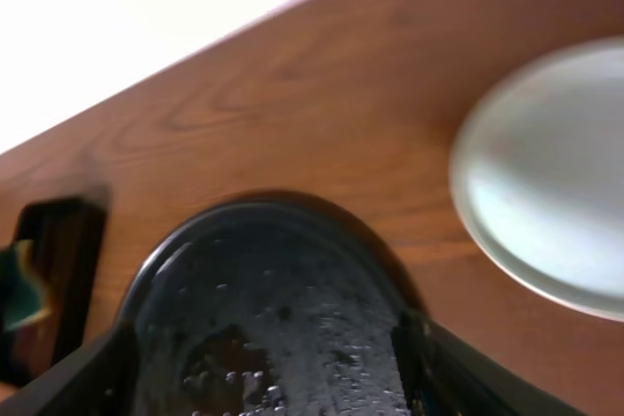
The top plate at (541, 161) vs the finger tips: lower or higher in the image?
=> higher
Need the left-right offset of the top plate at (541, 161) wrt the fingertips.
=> right by 208 mm
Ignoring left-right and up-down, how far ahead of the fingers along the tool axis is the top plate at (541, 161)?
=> around 192 mm
